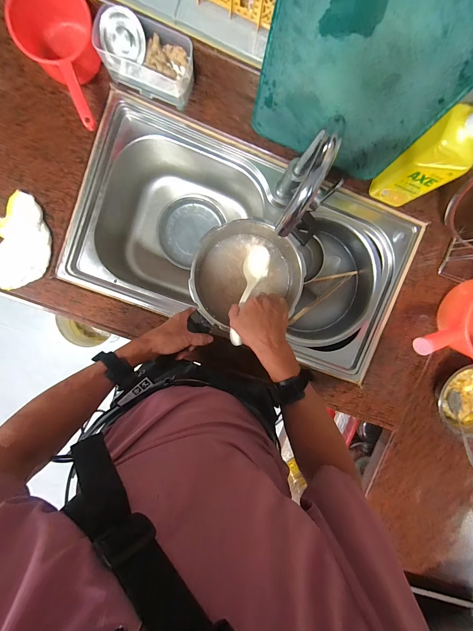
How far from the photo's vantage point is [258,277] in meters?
0.588

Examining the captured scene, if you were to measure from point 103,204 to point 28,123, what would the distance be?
0.193 metres

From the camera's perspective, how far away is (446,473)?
693 mm

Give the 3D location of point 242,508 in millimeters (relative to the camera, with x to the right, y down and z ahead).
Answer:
(5, 177, 240)

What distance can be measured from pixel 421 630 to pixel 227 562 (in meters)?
0.170

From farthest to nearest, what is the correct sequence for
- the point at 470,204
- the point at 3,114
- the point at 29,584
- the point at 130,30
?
the point at 470,204, the point at 3,114, the point at 130,30, the point at 29,584

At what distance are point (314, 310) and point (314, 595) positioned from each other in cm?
58.7

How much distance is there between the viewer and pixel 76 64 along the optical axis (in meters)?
0.515

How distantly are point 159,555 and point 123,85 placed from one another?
772 mm

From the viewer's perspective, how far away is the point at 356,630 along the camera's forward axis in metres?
0.187

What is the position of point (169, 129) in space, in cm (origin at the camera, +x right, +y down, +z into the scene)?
(-15.1, -41.8, 61.6)

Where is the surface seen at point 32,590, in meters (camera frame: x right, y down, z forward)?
(-0.131, 0.177, 0.169)

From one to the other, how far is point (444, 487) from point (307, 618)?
2.491ft

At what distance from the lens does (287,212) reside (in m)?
0.355

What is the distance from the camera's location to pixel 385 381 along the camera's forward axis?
0.657 meters

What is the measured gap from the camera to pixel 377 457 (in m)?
0.687

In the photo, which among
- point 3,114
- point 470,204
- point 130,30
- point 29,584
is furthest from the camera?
point 470,204

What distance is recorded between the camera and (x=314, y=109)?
1.621 ft

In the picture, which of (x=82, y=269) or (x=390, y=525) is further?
(x=390, y=525)

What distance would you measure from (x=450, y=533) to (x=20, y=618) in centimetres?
98.6

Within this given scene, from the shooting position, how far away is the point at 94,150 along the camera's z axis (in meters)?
0.584

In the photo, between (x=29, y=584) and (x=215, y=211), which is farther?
(x=215, y=211)

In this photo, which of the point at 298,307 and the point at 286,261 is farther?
the point at 298,307
